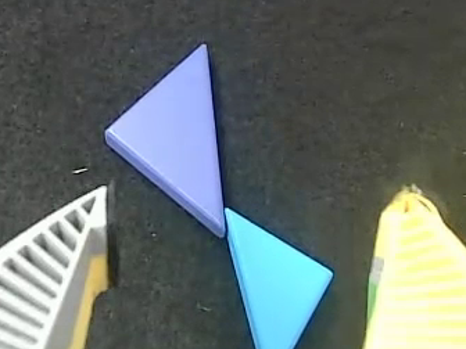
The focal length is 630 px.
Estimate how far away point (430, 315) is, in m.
0.098
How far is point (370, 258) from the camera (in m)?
0.183
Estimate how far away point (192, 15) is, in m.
0.228
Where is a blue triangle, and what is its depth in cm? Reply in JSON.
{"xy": [276, 285], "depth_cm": 17.2}
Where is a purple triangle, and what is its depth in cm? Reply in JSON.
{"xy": [175, 137], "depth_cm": 19.6}
